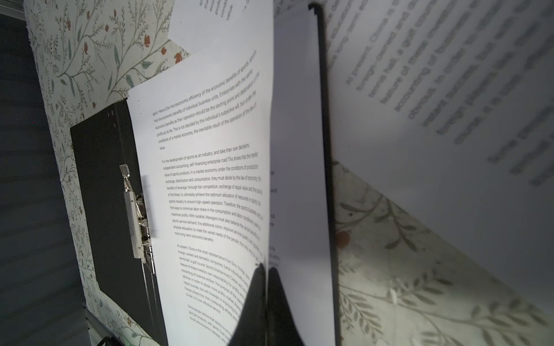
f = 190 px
measured distance the surface at (141, 103) to the surface at (434, 144) ... 24.5 cm.
depth to the surface at (66, 309) ... 50.5 cm.
farther from lens, the surface at (434, 144) or the surface at (141, 103) ... The surface at (141, 103).
the surface at (465, 289) distance from the surface at (164, 146) ... 22.9 cm.
closer to viewer the surface at (153, 187) vs the surface at (446, 308) ... The surface at (446, 308).
